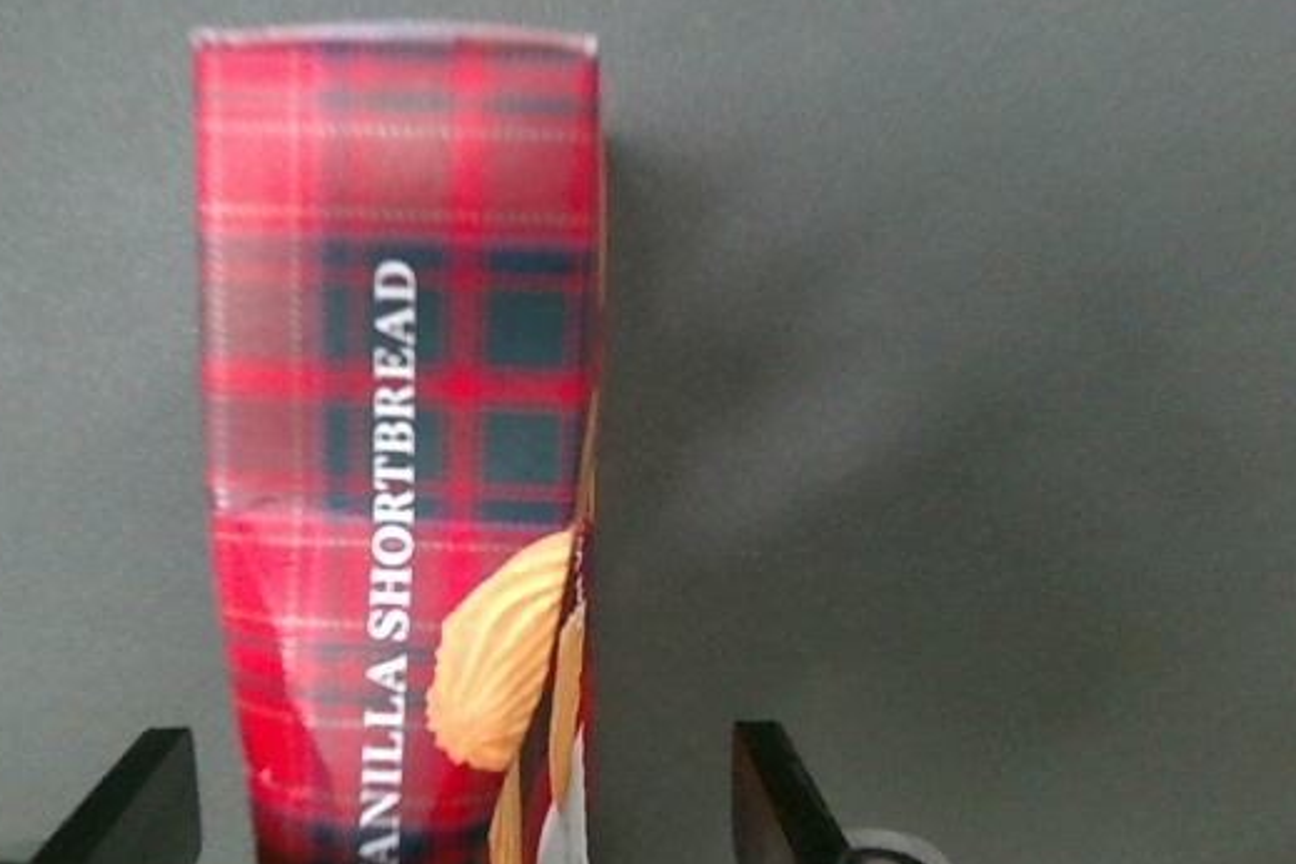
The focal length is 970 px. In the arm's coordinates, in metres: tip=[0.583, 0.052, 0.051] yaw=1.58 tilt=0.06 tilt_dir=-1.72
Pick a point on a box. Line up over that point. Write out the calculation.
Box: at (400, 490)
Where the gripper would land: (457, 735)
Gap right in the image: about 0.004 m
Gap up in the image: about 0.056 m
Image right, in the arm's axes = (cos(yaw), sin(yaw)) = (cos(1.58), sin(1.58)) = (-0.009, 1.000)
Image up, in the arm's axes = (-sin(yaw), cos(yaw)) = (-1.000, -0.009)
Move = gap right * image right + gap up * image up = 0.004 * (-0.009, 1.000) + 0.056 * (-1.000, -0.009) = (-0.056, 0.003) m
New position = tip + move = (0.583, 0.052) + (-0.056, 0.003) = (0.527, 0.055) m
Length of the move = sqrt((-0.056)^2 + 0.003^2) = 0.056 m
Lined up before the move (within 0.02 m)? 0.056 >= 0.02, so no
